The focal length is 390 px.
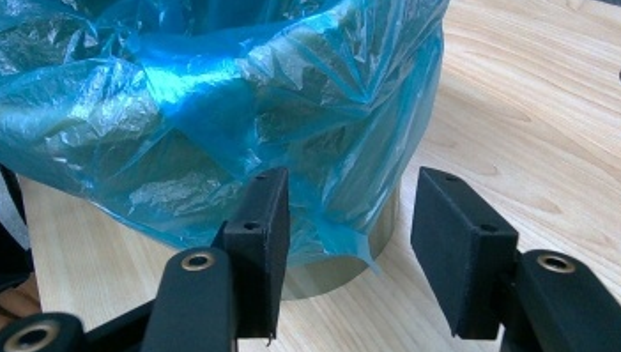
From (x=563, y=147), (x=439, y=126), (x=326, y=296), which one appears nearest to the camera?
(x=326, y=296)

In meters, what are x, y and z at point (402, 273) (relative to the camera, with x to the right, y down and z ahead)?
(0.063, 0.067, 0.263)

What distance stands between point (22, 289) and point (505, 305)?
1.553ft

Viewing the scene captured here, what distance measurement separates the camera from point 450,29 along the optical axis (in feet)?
1.399

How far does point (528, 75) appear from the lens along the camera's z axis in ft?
1.162

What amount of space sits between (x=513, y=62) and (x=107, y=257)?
41.6 centimetres

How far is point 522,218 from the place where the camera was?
26.8 centimetres

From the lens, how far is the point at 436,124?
13.46 inches

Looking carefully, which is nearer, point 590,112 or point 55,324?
point 55,324

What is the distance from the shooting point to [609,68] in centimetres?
33.7

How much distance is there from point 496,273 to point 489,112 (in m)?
0.297

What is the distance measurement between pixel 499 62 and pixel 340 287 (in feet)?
0.890

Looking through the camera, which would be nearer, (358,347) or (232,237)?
(232,237)

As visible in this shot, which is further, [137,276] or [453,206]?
[137,276]

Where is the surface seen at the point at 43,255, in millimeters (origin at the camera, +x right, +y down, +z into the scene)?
(-246, 73, 353)

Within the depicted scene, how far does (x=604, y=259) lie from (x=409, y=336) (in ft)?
0.434

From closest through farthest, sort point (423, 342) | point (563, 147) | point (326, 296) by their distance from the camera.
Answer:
point (423, 342) → point (326, 296) → point (563, 147)

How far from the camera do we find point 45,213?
391mm

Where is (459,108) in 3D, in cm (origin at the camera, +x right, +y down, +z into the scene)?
(13.5, -6.1, 34.8)

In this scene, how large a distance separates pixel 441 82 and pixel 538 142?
11.1cm

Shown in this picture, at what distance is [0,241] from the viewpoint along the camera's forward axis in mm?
505

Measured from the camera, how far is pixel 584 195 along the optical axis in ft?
0.877

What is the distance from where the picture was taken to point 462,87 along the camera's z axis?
36.4 centimetres
